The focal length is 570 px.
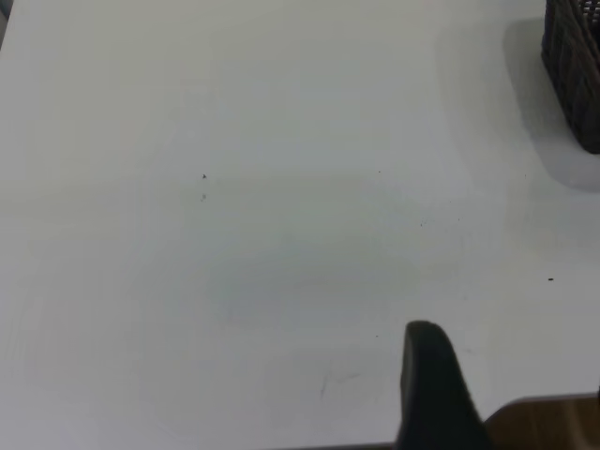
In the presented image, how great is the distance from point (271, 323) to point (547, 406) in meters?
0.207

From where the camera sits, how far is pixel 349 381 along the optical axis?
16.65 inches

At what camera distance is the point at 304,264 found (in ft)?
1.528

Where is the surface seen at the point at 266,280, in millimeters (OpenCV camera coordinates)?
(-32, 39, 461)

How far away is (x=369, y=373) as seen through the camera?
0.425 meters

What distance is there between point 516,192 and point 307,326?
212 mm

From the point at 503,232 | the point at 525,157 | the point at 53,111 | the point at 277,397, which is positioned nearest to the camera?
the point at 277,397

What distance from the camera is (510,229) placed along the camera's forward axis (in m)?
0.473

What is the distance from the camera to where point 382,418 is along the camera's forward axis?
0.411 m

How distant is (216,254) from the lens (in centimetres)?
47.2

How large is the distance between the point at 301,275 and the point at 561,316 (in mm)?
200

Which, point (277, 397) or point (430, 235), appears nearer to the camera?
point (277, 397)

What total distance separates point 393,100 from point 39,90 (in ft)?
1.108

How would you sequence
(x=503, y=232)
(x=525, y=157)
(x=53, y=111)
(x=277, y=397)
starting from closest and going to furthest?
(x=277, y=397) → (x=503, y=232) → (x=525, y=157) → (x=53, y=111)

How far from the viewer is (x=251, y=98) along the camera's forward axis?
0.545 metres

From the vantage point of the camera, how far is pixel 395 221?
0.480 meters

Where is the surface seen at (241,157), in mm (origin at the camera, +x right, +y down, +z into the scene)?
(-58, -66, 515)

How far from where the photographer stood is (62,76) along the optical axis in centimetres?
56.4

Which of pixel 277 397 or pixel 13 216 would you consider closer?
pixel 277 397

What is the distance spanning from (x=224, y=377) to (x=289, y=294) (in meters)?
0.080

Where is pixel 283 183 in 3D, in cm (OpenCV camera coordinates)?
(-2.0, -4.3, 50.1)

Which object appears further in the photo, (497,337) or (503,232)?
(503,232)

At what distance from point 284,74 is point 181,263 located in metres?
0.214
